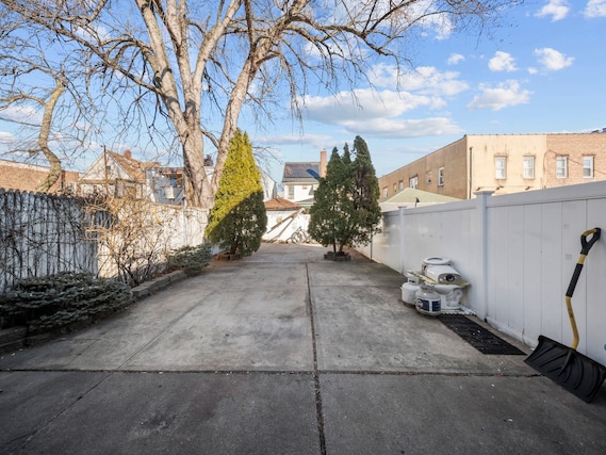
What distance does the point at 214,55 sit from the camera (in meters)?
11.9

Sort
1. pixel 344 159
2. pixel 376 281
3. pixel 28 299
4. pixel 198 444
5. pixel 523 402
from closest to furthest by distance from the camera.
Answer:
pixel 198 444 → pixel 523 402 → pixel 28 299 → pixel 376 281 → pixel 344 159

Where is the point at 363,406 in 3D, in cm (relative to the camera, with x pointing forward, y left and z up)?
(208, -44, -130)

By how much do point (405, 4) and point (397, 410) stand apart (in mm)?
10580

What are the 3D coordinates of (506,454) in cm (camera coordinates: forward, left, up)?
(167, -118, -131)

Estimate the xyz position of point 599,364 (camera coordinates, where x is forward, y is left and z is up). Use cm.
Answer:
(225, -230, -107)

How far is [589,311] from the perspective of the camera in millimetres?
2397

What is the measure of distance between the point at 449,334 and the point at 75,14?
1110 centimetres

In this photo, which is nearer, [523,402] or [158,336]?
[523,402]

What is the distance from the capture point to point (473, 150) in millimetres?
15459

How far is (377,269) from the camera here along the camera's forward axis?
26.4 ft

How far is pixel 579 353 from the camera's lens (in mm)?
2461

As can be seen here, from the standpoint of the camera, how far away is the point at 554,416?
2.00m

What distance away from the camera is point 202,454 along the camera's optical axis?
1.66m

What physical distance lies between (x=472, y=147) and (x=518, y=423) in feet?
54.2

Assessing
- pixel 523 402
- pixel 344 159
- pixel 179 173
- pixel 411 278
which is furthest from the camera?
pixel 179 173

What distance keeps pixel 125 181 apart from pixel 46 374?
376 centimetres

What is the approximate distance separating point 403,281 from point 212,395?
5051 mm

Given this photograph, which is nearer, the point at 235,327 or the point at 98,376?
the point at 98,376

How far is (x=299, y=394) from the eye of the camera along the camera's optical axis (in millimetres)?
2220

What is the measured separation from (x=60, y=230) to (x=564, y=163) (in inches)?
870

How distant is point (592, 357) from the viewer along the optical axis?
2385 mm

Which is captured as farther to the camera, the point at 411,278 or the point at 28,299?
the point at 411,278
